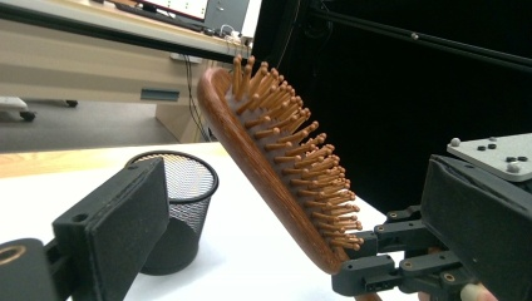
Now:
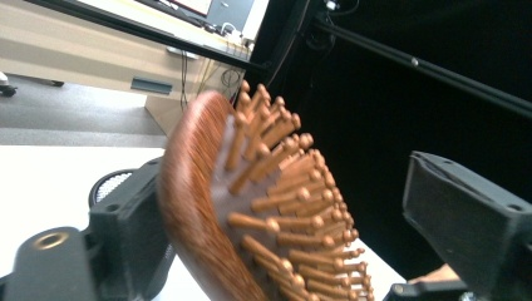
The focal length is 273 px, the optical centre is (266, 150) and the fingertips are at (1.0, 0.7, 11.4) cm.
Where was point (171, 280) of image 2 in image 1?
[201, 250]
